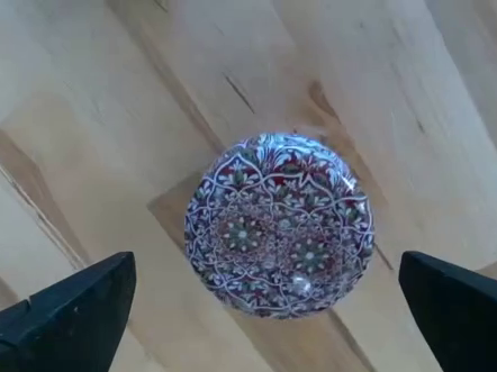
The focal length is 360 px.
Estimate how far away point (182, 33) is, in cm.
13.3
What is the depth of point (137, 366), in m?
0.190
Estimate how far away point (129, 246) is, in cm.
16.6
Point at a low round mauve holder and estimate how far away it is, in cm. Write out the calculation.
Location: (280, 225)
Opposite edges: (229, 148), (325, 308)
Apparent span = sqrt((325 - 229)**2 + (308 - 148)**2) = 187 px
Physical span ~ 6.1 cm
Depth = focal length * physical span / apparent span = 360 * 6.1 / 187 = 11.7 cm
